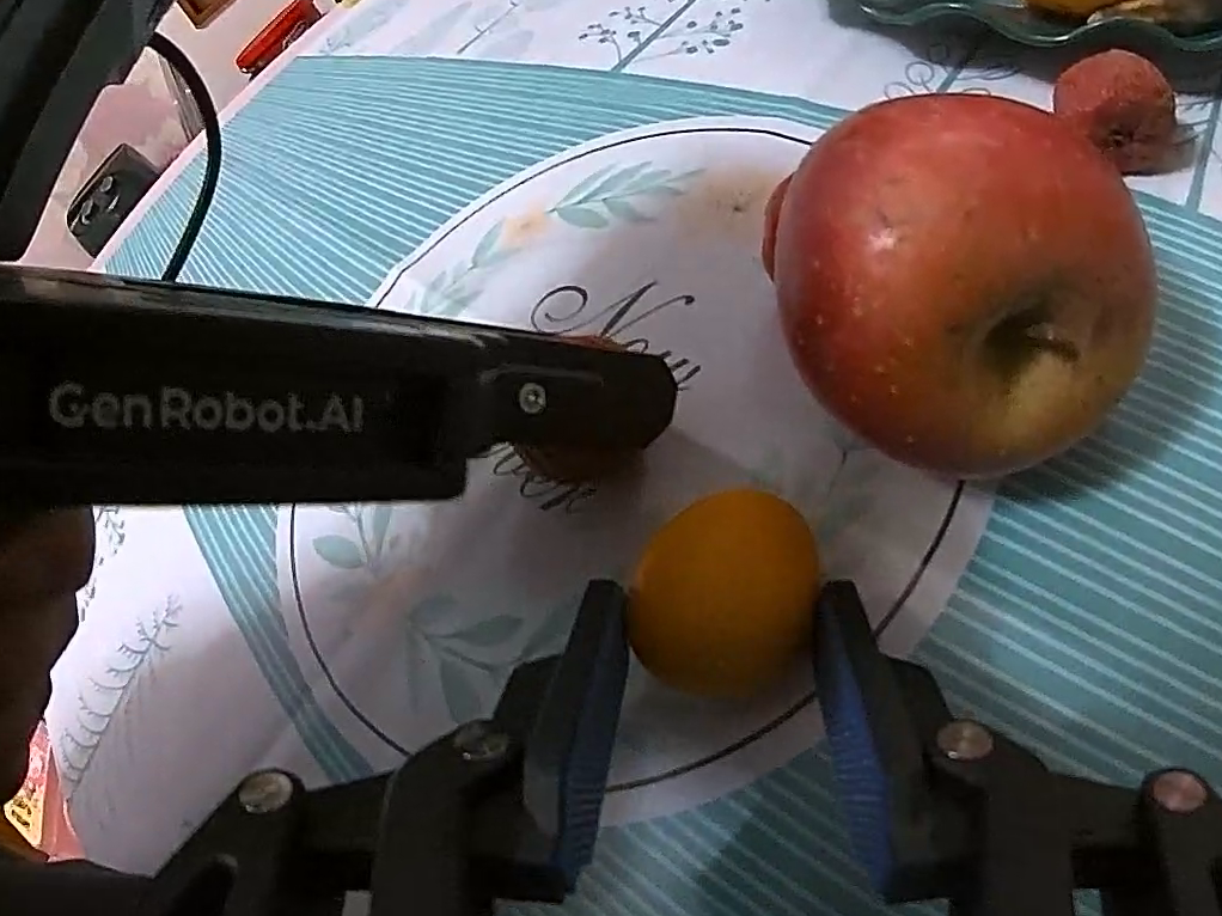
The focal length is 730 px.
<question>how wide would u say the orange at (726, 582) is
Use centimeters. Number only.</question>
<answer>2.9</answer>
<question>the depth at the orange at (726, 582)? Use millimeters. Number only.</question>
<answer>108</answer>
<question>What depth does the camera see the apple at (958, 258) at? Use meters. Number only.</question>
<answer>0.091</answer>
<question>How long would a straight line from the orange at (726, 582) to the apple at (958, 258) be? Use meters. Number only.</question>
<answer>0.058</answer>
